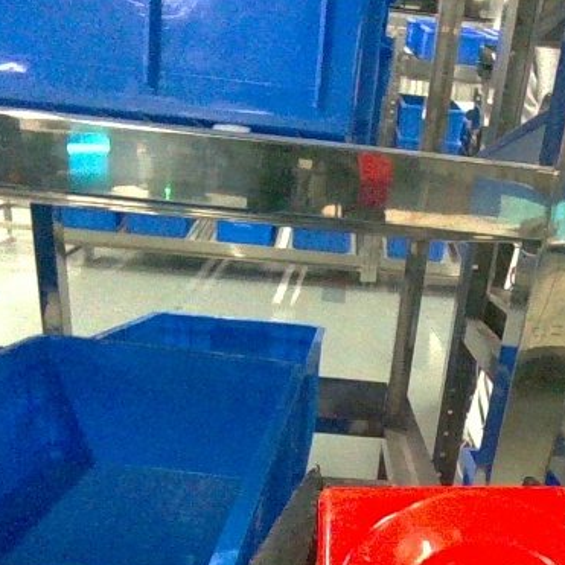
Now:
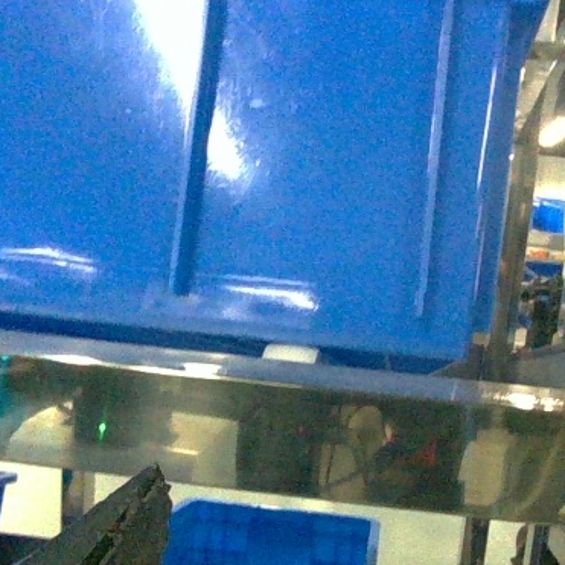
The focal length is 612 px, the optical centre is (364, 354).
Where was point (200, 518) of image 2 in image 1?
[167, 328]
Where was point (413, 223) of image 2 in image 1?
[311, 36]
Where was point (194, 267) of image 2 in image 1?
[159, 66]
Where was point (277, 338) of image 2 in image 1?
[221, 119]
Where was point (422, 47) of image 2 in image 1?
out of view
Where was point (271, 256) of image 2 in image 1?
[214, 59]
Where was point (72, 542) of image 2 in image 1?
on the gripper
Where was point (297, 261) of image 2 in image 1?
[232, 63]
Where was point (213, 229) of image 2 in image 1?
[171, 38]
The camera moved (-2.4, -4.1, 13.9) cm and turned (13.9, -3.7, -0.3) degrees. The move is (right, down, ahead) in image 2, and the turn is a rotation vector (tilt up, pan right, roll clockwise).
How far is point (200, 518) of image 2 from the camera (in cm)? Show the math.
Match in image 1: (167, 328)
Lens distortion: small
Without the rotation = (167, 328) rotated by (-13.9, 3.7, 0.3) degrees = (206, 476)
Disparity in y = 476 - 518 = -42 px
Pixels from centre = 476 - 354 = 122 px
Depth = (focal length · move down - pixels from centre · move ahead) / disparity = (612 · (-4.1) - 122 · 13.9) / (-42) = (-2509.2 - 1695.8) / (-42) = -4205 / (-42) = 100.1 cm
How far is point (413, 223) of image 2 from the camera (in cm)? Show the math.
Match in image 1: (311, 36)
Lens distortion: small
Without the rotation = (311, 36) rotated by (-13.9, 3.7, 0.3) degrees = (355, 207)
Disparity in x = 355 - 413 = -58 px
Pixels from centre = 355 - 364 = -9 px
Depth = (focal length · move right - pixels from centre · move ahead) / disparity = (612 · (-2.4) - (-9) · 13.9) / (-58) = (-1468.8 - (-125.1)) / (-58) = -1343.7 / (-58) = 23.2 cm
